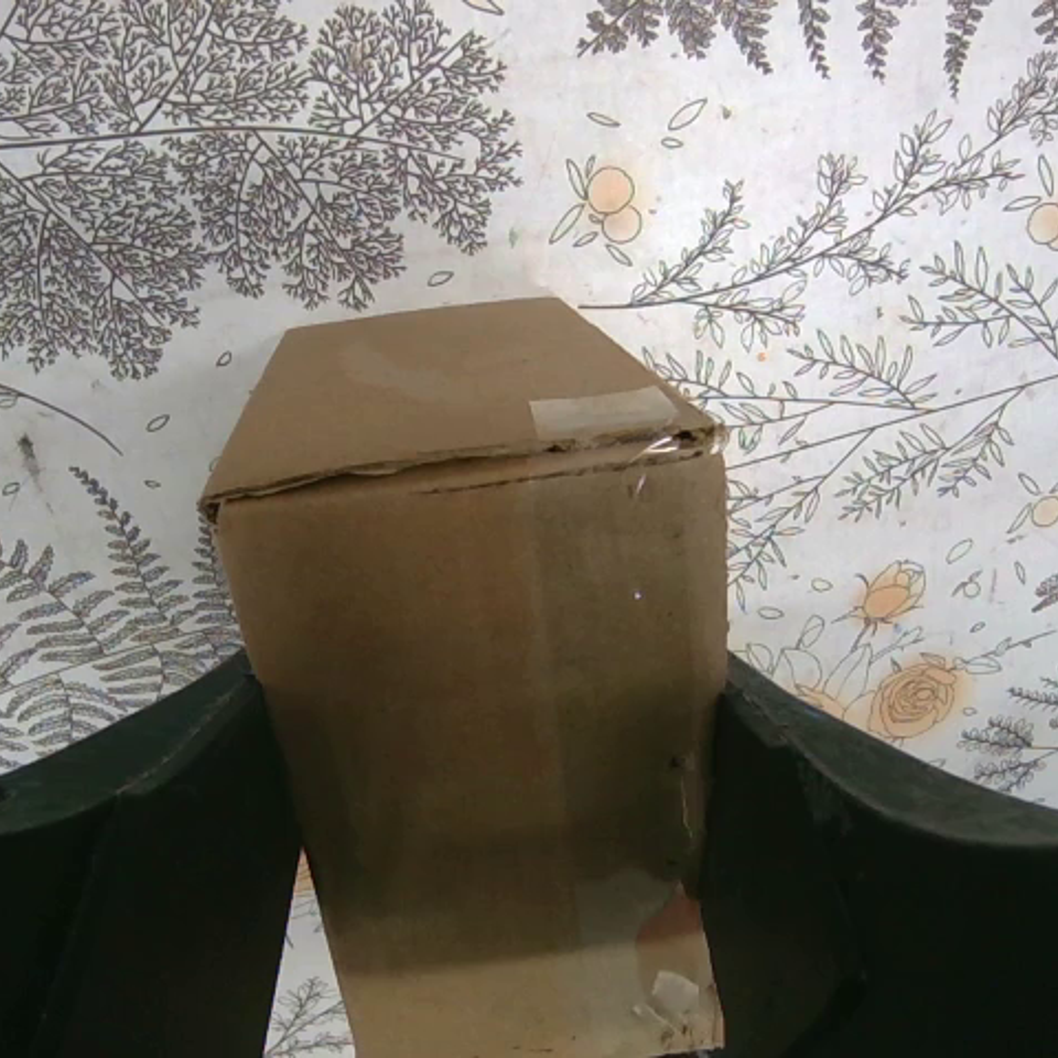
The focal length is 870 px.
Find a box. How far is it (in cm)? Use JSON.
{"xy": [466, 505], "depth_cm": 10.1}
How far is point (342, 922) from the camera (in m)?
0.124
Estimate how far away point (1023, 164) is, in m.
0.193
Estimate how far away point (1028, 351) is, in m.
0.213
